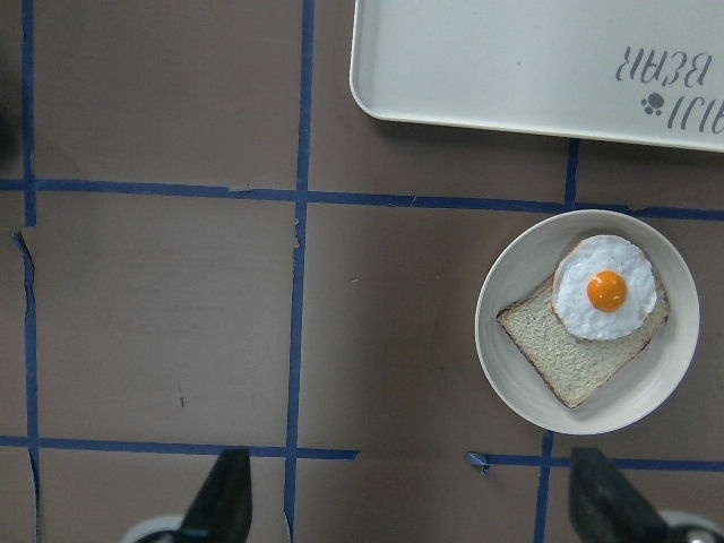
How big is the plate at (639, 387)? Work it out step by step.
Real size ≈ 20.1 cm
Edge pixels: (587, 210), (587, 433)
Apparent size = 433 − 210 = 223 px
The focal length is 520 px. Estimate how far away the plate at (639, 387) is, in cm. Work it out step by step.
Distance from the camera = focal length × real size ÷ apparent size = 520 × 20.1 ÷ 223 = 46.9 cm
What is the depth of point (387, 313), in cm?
48.4
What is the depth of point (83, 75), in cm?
45.9
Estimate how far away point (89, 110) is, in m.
0.462
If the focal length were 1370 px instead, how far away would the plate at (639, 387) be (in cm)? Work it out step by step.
Distance from the camera = focal length × real size ÷ apparent size = 1370 × 20.1 ÷ 223 = 123.5 cm
